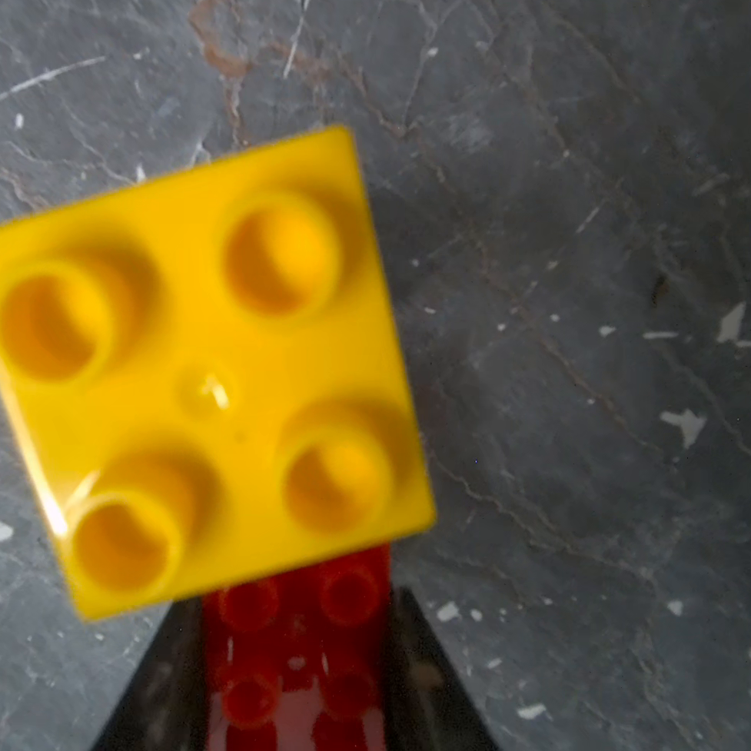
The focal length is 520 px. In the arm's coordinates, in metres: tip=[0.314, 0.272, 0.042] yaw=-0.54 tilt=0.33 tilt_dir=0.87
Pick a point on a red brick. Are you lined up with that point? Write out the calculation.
Red brick: pixel (297, 654)
Going straight down, the gripper lands at: (307, 611)
Error right in the image ≈ -0.003 m
Error up in the image ≈ 0.003 m
Image right, in the arm's axes = (cos(yaw), sin(yaw)) = (cos(-0.54), sin(-0.54)) = (0.858, -0.514)
Image up, in the arm's axes = (-sin(yaw), cos(yaw)) = (0.514, 0.858)
Move = error right × image right + error up × image up = -0.003 × (0.858, -0.514) + 0.003 × (0.514, 0.858) = (-0.001, 0.004) m
Goal = tip + move = (0.314, 0.272) + (-0.001, 0.004) = (0.313, 0.276) m
Distance to move = √((-0.001)² + 0.004²) = 0.004 m
Lined up (within 0.02 m)? 0.004 < 0.02, so yes
